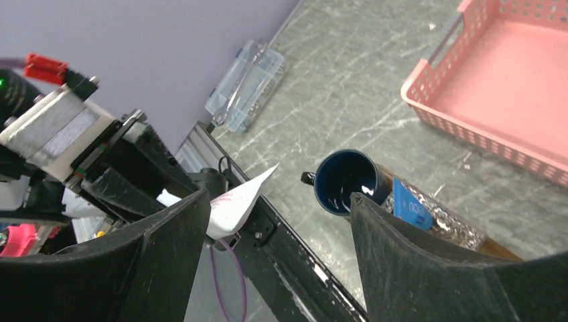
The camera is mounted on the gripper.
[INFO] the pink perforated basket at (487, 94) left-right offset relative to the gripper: Right: 29.6cm.
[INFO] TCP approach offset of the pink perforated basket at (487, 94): 26.4cm.
